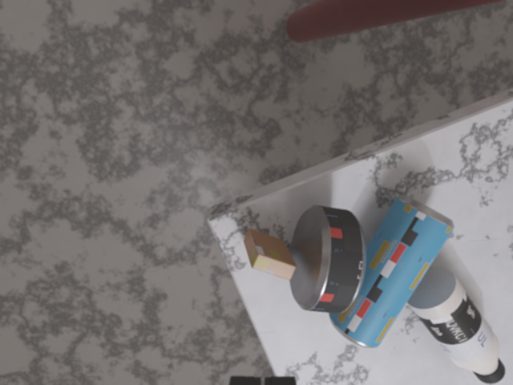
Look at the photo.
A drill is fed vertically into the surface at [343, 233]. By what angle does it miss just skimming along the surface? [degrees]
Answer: 38°.
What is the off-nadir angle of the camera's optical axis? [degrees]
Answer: 19°.
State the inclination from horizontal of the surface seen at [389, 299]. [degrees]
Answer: 9°.
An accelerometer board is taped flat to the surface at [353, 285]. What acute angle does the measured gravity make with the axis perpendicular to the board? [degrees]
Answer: 1°.
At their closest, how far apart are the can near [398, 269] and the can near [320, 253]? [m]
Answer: 0.018 meters.
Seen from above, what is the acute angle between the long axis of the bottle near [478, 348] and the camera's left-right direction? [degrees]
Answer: 52°.
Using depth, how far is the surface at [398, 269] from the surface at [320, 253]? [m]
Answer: 0.085 meters.
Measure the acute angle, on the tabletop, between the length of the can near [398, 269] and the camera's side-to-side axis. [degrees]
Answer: 63°.
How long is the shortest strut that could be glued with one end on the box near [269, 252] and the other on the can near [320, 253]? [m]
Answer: 0.007 meters.
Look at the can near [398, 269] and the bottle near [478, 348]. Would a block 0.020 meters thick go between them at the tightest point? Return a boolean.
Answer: False
